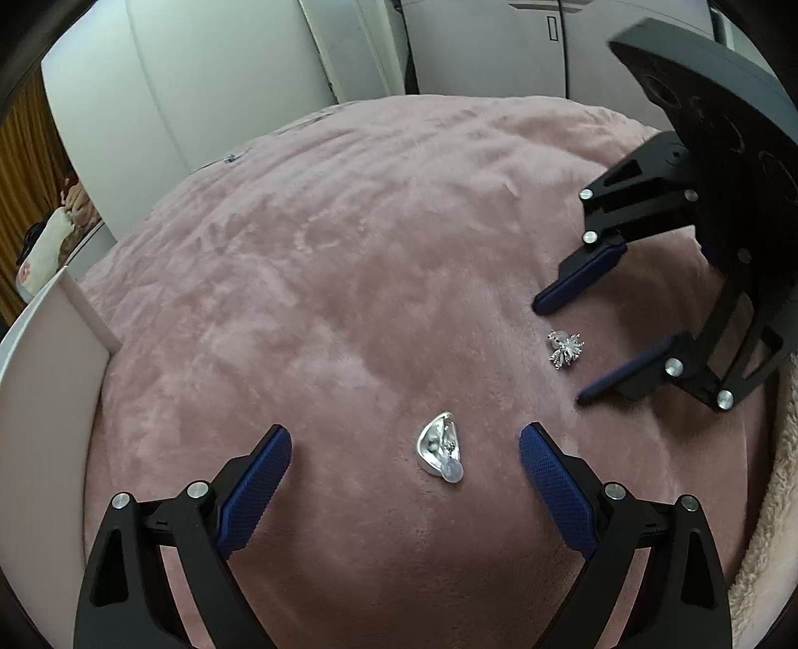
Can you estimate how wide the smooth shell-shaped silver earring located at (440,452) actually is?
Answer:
Approx. 17 mm.
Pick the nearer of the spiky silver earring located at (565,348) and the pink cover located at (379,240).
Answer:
The spiky silver earring.
